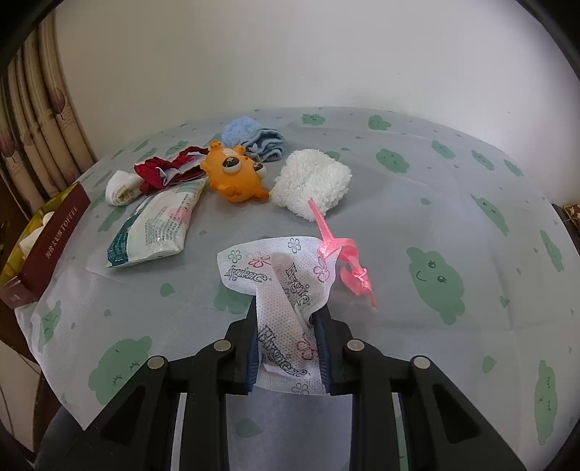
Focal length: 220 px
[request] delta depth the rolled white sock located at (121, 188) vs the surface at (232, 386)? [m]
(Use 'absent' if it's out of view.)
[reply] 0.177 m
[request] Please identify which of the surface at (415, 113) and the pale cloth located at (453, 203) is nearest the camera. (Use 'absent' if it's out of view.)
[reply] the pale cloth located at (453, 203)
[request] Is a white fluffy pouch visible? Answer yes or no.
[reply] yes
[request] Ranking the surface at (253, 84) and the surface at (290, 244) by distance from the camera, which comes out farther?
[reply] the surface at (253, 84)
